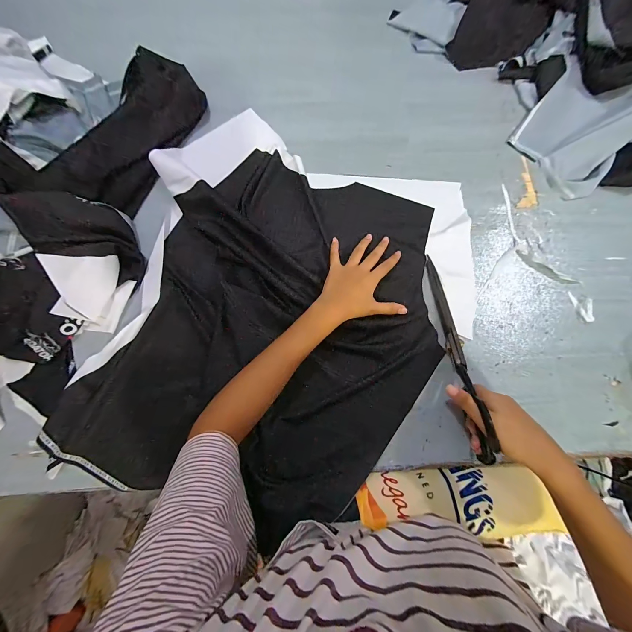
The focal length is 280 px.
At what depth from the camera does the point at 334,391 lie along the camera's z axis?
396 millimetres

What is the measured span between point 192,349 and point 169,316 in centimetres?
6.5

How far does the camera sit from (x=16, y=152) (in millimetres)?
416

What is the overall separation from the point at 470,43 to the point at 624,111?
30.2cm

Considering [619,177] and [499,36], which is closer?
[619,177]

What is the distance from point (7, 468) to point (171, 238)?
0.380 metres

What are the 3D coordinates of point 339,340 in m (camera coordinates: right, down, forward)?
(0.034, 0.036, 0.405)

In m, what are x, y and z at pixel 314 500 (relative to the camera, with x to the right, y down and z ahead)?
(-0.001, 0.236, 0.352)

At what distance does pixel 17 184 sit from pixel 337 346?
1.748ft

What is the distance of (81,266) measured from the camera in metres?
0.394

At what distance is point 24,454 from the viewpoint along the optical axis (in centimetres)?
36.5

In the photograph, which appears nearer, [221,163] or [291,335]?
[291,335]

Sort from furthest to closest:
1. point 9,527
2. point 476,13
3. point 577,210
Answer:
point 9,527 → point 476,13 → point 577,210

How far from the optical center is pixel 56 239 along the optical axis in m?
0.387

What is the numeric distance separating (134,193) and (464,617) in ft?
2.111

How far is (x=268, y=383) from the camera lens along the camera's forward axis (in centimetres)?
34.6

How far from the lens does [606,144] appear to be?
47.7cm

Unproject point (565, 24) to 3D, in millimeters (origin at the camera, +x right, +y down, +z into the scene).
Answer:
(464, -543, 513)

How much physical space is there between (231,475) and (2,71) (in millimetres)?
693

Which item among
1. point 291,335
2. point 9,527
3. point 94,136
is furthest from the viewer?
point 9,527

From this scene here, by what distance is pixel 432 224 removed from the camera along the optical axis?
0.466 meters

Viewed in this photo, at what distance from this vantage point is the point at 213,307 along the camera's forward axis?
41.4 centimetres

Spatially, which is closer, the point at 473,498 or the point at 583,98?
the point at 473,498
